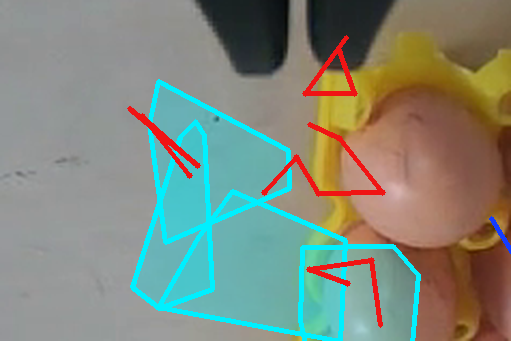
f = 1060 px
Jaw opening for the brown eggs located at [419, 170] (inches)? Around 1.7 in
